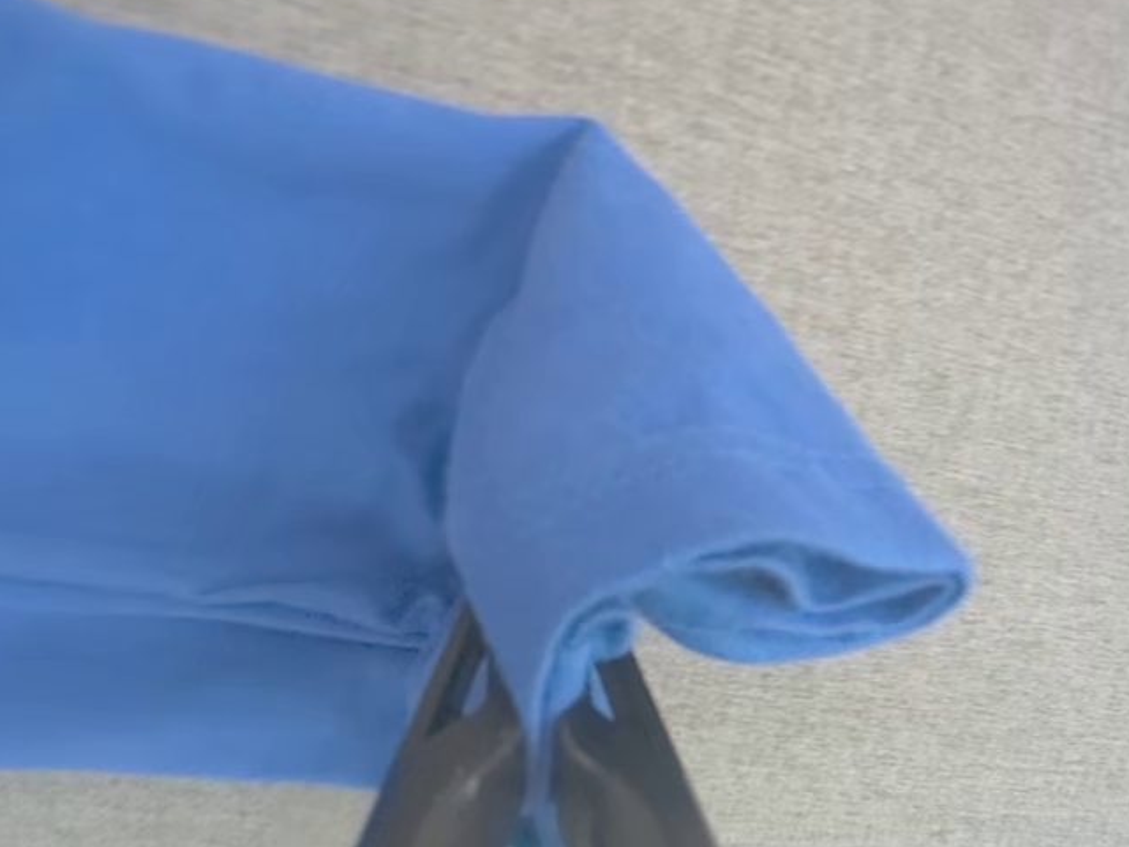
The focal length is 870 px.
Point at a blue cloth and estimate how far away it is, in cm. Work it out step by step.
Pixel: (4, 359)
Opposite edges: (147, 772), (178, 38)
Apparent span = sqrt((178 - 147)^2 + (772 - 38)^2) = 735 px
Actual span ≈ 13.4 cm
Depth = focal length * actual span / apparent span = 870 * 13.4 / 735 = 15.9 cm
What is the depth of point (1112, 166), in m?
0.202
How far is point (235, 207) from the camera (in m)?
0.154
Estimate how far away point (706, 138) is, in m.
0.177
